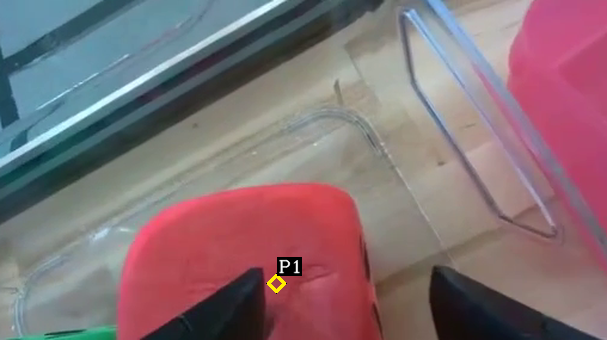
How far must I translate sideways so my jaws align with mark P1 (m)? The TCP must translate sideways to align with mark P1, by 0.021 meters to the left.
